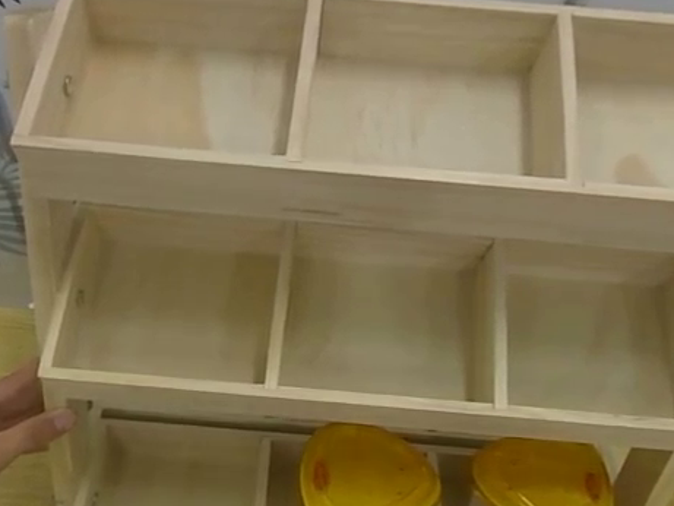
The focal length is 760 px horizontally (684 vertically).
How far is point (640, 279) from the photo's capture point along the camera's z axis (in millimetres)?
525

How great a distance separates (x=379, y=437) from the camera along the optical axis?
505 mm

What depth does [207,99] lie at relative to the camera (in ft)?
1.422

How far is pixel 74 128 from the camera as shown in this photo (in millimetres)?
413

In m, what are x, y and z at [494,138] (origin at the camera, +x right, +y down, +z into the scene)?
(0.085, -0.068, 0.435)

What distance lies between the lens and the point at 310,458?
1.643ft

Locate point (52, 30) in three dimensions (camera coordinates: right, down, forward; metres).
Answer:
(-0.142, -0.121, 0.380)

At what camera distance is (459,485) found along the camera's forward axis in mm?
579

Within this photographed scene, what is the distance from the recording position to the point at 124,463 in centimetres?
60.0

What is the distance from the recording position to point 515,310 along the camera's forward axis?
498mm

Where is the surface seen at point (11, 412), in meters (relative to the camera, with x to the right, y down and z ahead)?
(-0.220, 0.119, 0.484)

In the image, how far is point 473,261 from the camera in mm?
511
